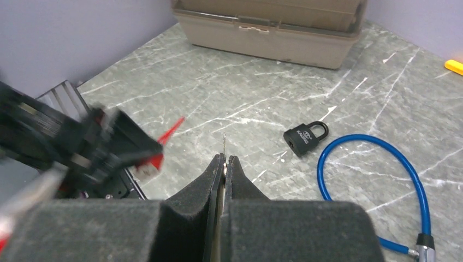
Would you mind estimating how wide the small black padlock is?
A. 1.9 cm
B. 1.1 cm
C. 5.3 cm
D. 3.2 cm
C.

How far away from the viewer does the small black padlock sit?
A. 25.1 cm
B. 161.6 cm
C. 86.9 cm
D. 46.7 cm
D.

